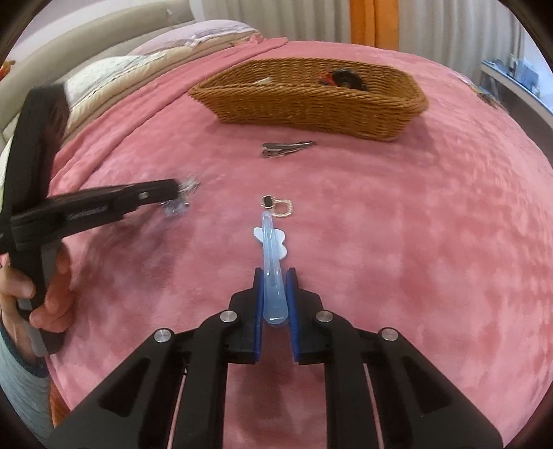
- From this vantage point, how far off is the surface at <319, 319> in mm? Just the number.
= 76
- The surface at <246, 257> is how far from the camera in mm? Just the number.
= 138
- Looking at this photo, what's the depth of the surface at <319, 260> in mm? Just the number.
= 131
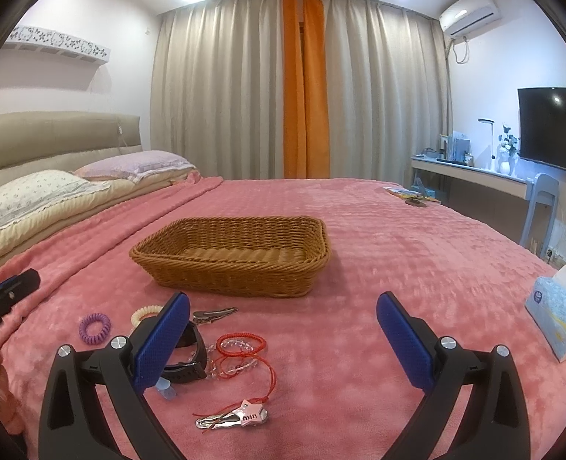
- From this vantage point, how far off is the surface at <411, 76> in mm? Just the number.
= 1635
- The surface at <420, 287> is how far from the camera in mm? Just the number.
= 281
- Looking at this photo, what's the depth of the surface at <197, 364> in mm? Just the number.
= 155
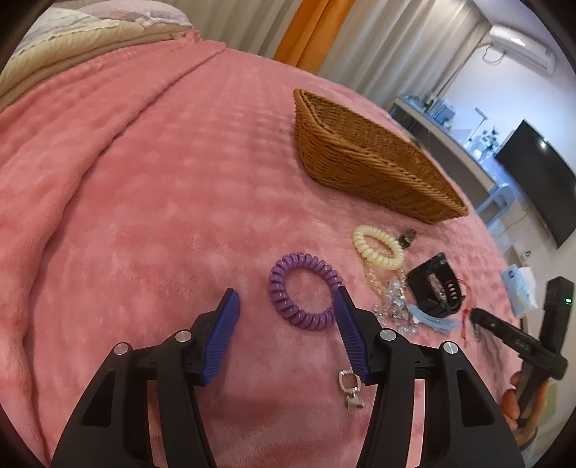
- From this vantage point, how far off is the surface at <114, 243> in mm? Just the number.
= 101
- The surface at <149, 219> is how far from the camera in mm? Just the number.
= 122
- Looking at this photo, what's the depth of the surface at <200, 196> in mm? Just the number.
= 151
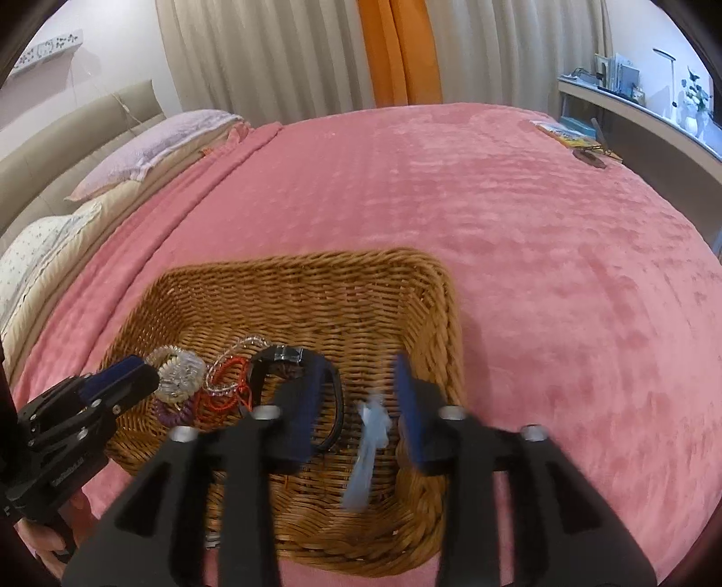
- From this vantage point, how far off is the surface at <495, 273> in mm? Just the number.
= 239
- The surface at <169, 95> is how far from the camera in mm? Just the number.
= 1249
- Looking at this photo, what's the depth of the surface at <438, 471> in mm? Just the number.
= 66
